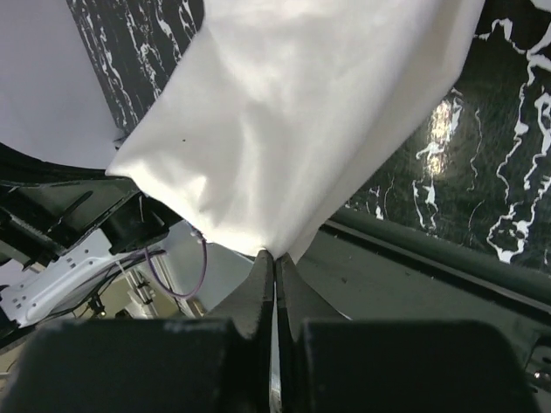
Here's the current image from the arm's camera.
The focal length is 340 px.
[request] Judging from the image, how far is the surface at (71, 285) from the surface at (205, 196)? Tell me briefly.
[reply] My estimate is 42.1 cm.
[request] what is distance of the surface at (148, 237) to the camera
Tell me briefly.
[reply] Approximately 51.7 cm.
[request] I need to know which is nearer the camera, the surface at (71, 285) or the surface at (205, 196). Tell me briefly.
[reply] That would be the surface at (205, 196).
